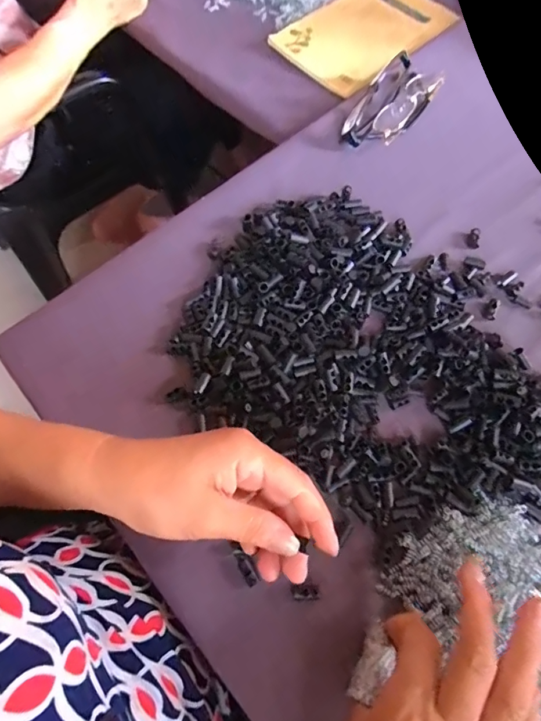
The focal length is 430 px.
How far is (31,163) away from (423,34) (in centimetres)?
58.5

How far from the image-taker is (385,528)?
12.16 inches

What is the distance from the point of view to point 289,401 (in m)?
0.339

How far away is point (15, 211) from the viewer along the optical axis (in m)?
0.749

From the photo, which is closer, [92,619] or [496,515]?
[92,619]

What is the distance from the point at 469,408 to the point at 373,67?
0.443 metres

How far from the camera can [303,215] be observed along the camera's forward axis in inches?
15.96

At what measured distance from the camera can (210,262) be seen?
0.399 m

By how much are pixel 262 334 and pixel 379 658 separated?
0.237 metres

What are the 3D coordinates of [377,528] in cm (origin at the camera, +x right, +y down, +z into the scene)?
(7.6, 12.0, 31.0)

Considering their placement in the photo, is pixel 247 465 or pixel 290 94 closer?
pixel 247 465

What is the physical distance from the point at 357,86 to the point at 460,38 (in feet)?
0.497

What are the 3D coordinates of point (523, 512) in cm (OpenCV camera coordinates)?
(17.9, 10.7, 30.6)

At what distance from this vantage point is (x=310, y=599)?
297mm

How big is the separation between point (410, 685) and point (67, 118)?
76.0 centimetres

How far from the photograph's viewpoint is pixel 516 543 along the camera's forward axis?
29.6 centimetres

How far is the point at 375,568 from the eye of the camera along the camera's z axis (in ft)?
0.996

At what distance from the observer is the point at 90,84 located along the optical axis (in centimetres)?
58.2

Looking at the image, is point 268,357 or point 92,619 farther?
point 268,357

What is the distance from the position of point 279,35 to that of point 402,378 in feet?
1.554

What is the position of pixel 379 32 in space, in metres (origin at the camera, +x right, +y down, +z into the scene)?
(0.138, -0.416, 0.552)

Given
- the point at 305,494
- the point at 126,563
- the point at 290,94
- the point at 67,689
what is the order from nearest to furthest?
the point at 67,689
the point at 305,494
the point at 126,563
the point at 290,94

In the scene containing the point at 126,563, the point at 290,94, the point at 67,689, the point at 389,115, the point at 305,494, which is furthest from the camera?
the point at 290,94
